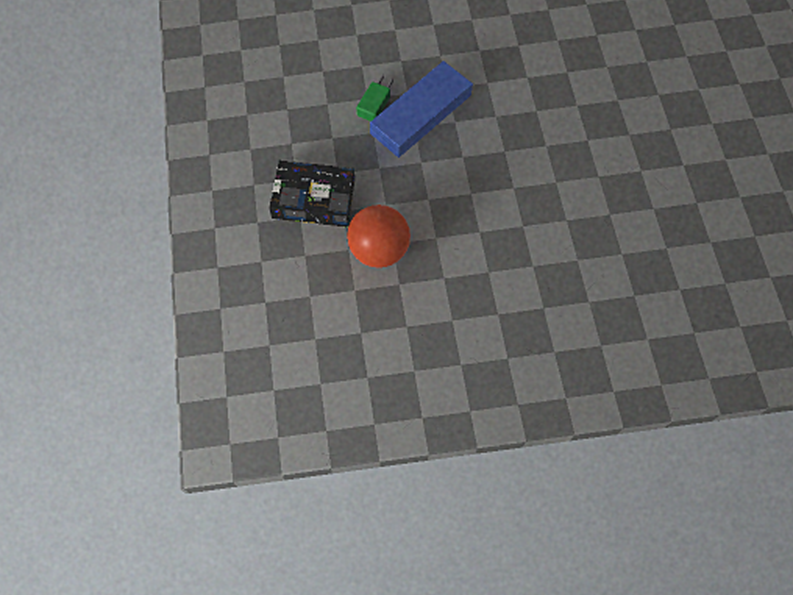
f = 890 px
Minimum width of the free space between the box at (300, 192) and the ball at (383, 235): 0.011 meters
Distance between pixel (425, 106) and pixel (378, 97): 0.058 meters
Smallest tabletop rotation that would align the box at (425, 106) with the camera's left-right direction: 45 degrees
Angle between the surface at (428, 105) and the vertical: 90 degrees
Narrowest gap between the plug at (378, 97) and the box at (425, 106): 0.006 meters
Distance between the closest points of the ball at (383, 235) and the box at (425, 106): 0.085 meters
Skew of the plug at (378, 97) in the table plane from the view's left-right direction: 64 degrees
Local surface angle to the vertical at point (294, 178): 90 degrees
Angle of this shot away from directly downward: 22 degrees
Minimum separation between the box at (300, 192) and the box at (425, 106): 0.056 meters
